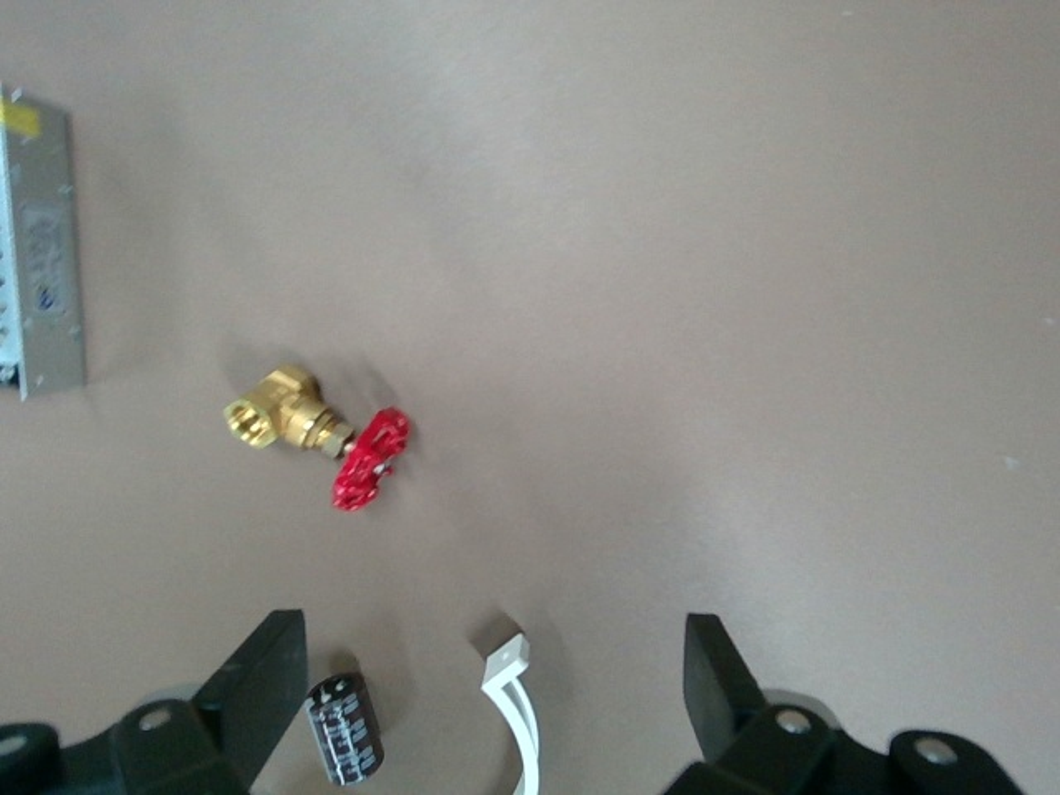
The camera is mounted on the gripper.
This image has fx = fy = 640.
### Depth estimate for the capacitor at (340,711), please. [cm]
31.8 cm.

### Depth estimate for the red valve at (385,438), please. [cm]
28.9 cm.

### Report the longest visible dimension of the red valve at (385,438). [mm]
51 mm.

